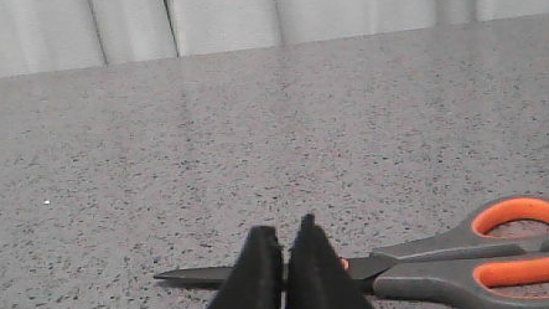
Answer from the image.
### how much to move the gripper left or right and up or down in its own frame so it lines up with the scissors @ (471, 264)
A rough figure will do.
77 mm to the right and 79 mm down.

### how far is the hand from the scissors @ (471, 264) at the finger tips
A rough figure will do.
155 mm.

